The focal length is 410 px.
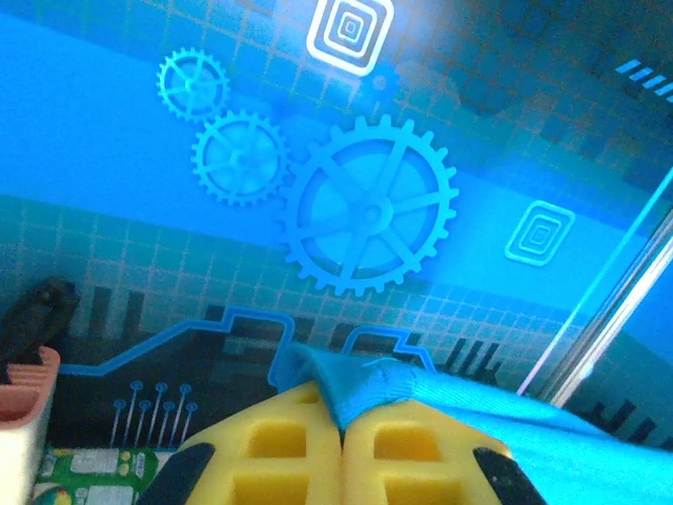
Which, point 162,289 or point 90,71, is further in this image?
point 162,289

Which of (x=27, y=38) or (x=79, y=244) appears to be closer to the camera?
(x=27, y=38)

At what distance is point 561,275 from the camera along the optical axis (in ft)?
2.580

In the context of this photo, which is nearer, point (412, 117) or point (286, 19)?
point (286, 19)

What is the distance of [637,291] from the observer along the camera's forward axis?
811mm

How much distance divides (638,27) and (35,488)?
1056mm

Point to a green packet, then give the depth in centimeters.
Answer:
[94,468], 59.9 centimeters

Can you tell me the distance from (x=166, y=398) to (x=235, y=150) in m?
0.421

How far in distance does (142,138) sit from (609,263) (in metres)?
0.850

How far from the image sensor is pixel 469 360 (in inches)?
32.77

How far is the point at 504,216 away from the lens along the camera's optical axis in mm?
683

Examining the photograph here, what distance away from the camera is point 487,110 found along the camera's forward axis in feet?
1.920

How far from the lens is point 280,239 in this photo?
59.0cm

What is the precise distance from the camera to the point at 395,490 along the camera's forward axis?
57mm

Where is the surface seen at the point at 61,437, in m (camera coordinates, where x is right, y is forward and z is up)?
(-0.424, 0.624, -0.285)

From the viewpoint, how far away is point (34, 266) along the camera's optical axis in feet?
1.668

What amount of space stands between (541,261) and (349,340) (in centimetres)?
38.3

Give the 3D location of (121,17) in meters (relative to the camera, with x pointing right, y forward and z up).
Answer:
(-0.224, 0.421, 0.244)
